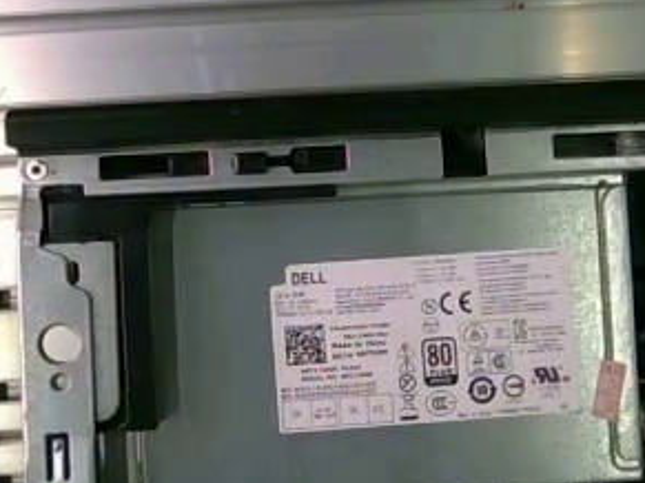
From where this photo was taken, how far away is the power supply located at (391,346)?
224 mm from the camera.
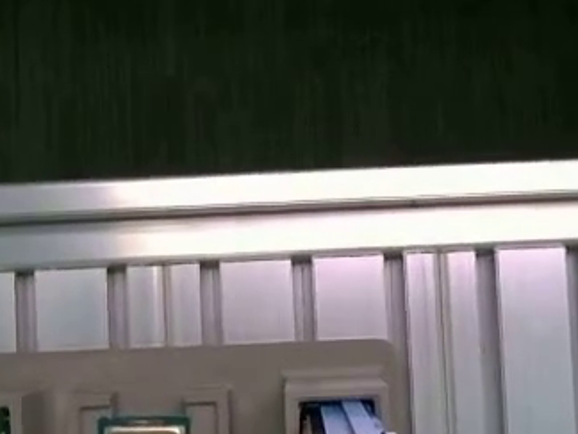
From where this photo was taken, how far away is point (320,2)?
1159 mm from the camera.
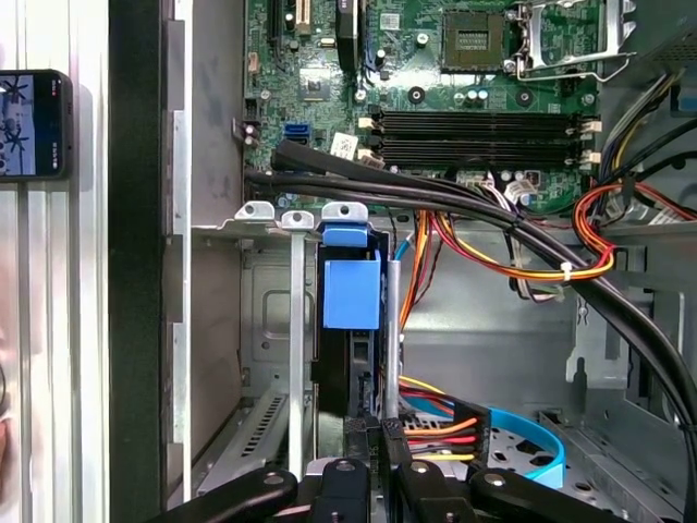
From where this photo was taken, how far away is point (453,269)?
324 mm from the camera.
